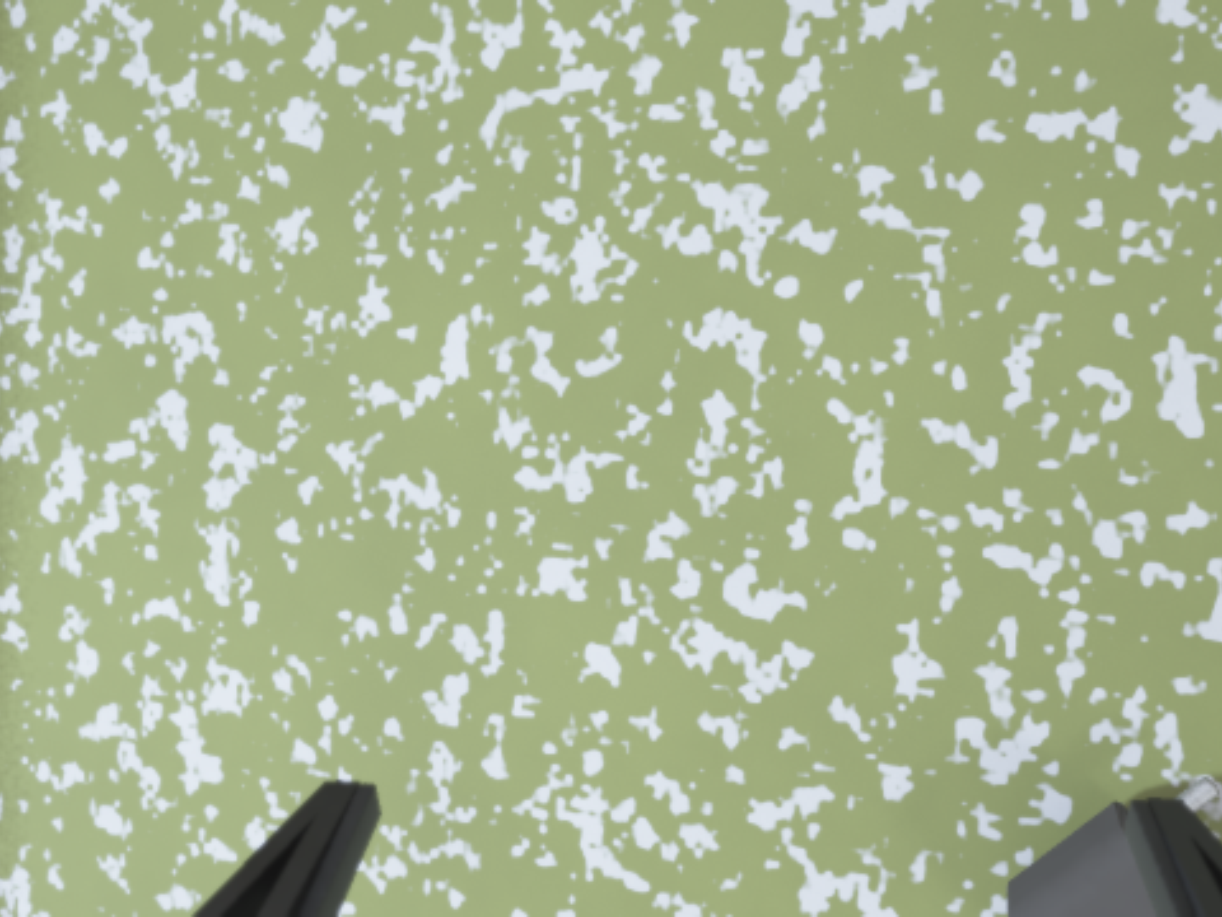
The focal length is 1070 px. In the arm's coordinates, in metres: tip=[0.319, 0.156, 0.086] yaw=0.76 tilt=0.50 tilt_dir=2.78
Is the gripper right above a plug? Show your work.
Plug: at (1103, 869)
Going straight down, the gripper lands at: (898, 591)
Gap right in the picture ≈ 0.044 m
Gap up in the picture ≈ -0.049 m
Picture right, in the arm's axes = (cos(yaw), sin(yaw)) = (cos(0.76), sin(0.76)) = (0.725, 0.689)
Picture up, in the arm's axes = (-sin(yaw), cos(yaw)) = (-0.689, 0.725)
Move = gap right × picture right + gap up × picture up = 0.044 × (0.725, 0.689) + (-0.049) × (-0.689, 0.725) = (0.066, -0.005) m
New position = tip + move = (0.319, 0.156) + (0.066, -0.005) = (0.385, 0.151) m
Length of the move = √(0.066² + (-0.005)²) = 0.066 m
Lined up (within 0.02 m)? 0.066 ≥ 0.02, so no
